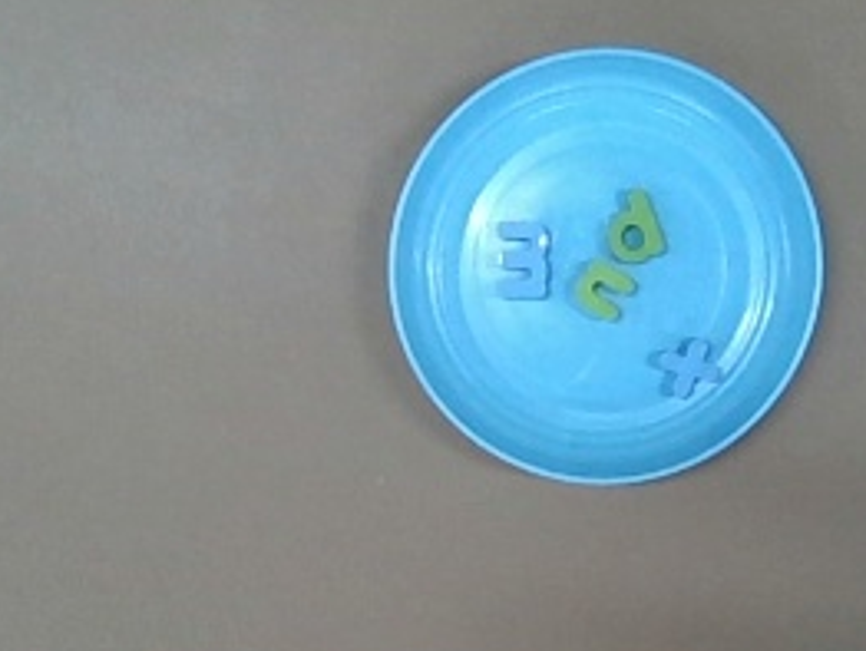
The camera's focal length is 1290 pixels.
Prompt: Give me the width of the blue plate seen at (606, 246), please. Give it in inches.
Response: 7.8

Prompt: How much distance separates the camera from the blue plate seen at (606, 246) (inches)?
Response: 23.8

